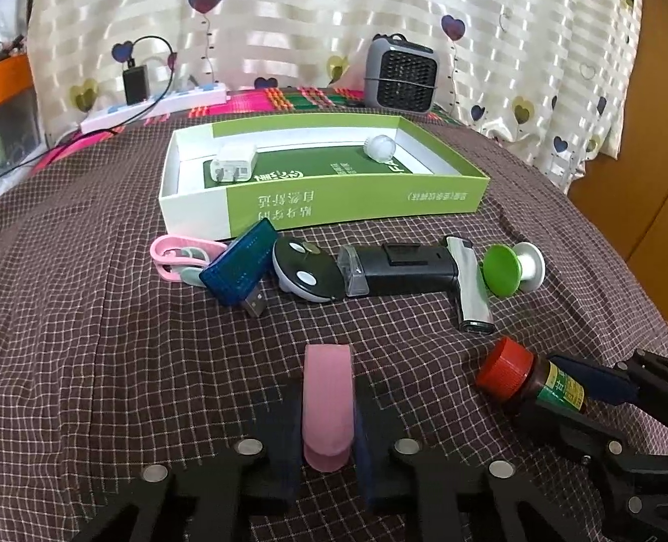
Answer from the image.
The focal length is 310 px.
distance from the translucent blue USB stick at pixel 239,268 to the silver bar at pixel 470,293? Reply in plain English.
Roughly 127 mm.
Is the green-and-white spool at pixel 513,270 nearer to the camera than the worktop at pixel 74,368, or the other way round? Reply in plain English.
Pretty sure it's the worktop.
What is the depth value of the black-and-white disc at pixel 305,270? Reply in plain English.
Roughly 147 mm.
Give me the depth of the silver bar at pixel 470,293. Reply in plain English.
Approximately 167 mm.
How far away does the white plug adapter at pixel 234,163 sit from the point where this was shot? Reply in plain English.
Estimated at 222 mm.
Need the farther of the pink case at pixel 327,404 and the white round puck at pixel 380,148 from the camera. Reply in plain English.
It's the white round puck.
